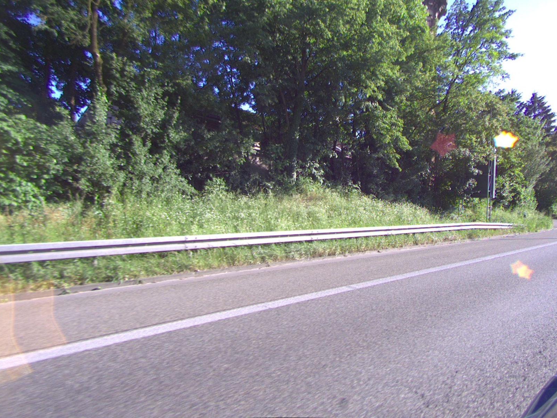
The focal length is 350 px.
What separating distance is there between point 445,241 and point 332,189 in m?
6.09

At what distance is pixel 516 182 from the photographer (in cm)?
3198

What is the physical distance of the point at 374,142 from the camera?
63.5 feet

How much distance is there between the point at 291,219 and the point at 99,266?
270 inches

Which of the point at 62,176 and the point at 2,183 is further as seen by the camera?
the point at 62,176

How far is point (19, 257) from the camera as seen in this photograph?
20.1ft

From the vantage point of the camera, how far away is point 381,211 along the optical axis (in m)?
17.2

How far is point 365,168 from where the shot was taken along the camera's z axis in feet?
64.1

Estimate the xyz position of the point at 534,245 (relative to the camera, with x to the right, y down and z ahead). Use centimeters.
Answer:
(1081, 147, 1433)

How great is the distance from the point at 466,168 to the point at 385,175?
18.6 ft

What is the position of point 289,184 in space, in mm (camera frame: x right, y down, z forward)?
(513, -1135, 16266)

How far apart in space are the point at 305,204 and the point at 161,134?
250 inches

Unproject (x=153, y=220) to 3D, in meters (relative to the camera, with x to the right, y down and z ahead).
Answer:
(-3.56, 0.32, 9.97)

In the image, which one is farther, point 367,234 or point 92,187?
point 367,234

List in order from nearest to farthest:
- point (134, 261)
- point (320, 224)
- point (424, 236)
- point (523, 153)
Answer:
point (134, 261) < point (320, 224) < point (424, 236) < point (523, 153)

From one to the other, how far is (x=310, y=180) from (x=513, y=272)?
395 inches

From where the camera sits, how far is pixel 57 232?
877 centimetres

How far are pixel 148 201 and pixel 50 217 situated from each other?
9.72ft

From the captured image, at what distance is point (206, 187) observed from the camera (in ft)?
46.1

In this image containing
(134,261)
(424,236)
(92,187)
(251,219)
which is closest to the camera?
(134,261)

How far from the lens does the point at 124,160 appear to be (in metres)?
10.9

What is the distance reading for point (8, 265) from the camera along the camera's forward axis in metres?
6.26

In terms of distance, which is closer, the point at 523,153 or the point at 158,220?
the point at 158,220
